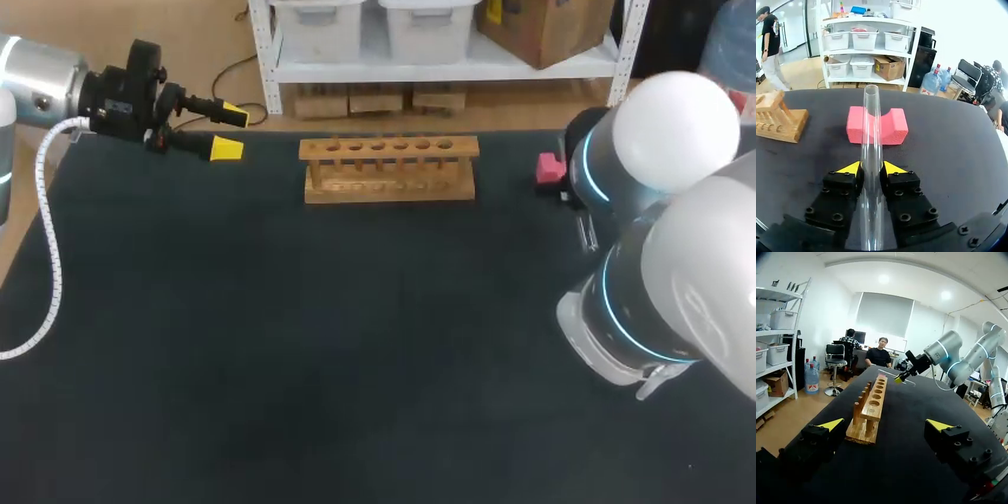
### Please tell me the depth of the rack at 870,410 as seen from the camera. In m, please.
Its depth is about 0.199 meters.

### Please determine how far apart the rack at 870,410 and point 903,415 are. In m, please.
About 0.185 meters, straight-line.

### What's the depth of point 872,341 in this frame? In m, please.
Looks like 2.899 meters.

